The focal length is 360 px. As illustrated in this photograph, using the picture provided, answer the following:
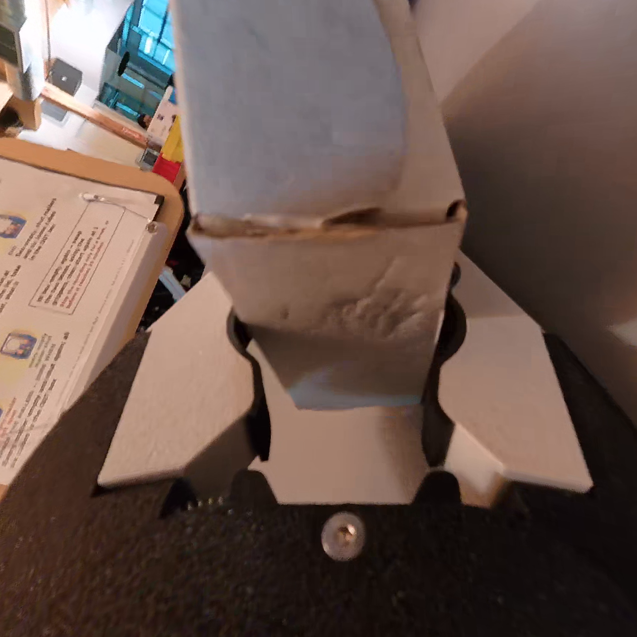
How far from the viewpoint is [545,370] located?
0.08m

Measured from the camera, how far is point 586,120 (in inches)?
4.74

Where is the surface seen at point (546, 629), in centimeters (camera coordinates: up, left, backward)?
(-3.5, -2.7, -4.4)

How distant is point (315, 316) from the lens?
86 mm

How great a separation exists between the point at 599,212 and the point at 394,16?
8.9cm

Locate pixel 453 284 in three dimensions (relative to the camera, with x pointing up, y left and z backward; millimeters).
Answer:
(11, -41, -106)

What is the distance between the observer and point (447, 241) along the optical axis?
0.06 meters

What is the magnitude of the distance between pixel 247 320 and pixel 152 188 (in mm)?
401

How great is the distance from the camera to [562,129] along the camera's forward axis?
5.03 inches

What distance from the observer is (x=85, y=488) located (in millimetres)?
65

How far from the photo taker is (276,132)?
0.06 m

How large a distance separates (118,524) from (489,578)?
0.173 feet

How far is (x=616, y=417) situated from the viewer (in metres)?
0.07

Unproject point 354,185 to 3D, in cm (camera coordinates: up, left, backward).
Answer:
(2.4, -0.7, -6.2)

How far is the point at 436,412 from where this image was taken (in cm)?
7.4
